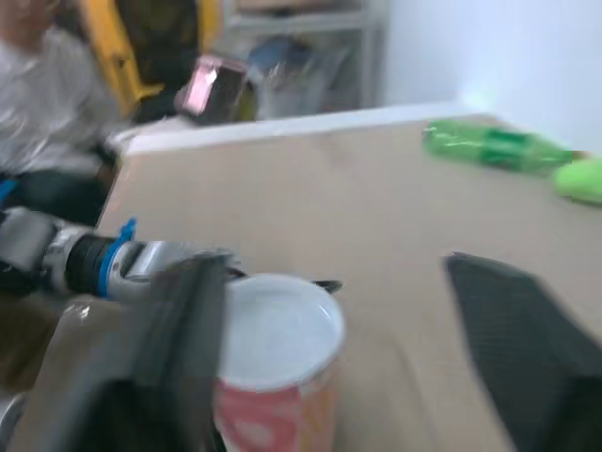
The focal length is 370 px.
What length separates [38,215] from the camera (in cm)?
34.3

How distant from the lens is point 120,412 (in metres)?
0.060

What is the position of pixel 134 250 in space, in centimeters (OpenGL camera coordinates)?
(-14.9, -2.0, -32.4)

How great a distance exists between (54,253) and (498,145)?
23.38 inches

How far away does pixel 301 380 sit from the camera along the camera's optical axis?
150 mm

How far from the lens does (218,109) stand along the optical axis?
919 mm

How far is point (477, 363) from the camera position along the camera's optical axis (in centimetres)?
8.7

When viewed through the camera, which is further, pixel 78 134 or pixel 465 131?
pixel 78 134

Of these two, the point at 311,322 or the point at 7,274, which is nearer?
the point at 311,322

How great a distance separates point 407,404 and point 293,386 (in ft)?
0.573

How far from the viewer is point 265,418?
16.2cm

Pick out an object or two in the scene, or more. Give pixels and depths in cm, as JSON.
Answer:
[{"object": "person", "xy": [37, 86], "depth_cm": 97.8}]

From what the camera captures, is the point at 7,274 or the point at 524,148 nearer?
the point at 7,274

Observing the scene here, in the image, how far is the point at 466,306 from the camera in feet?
0.309

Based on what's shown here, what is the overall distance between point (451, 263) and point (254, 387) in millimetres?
92

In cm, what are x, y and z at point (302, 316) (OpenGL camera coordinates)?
(0.0, -4.2, -17.4)

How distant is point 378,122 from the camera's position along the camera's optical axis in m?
0.773

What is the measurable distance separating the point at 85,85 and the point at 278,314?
45.71 inches
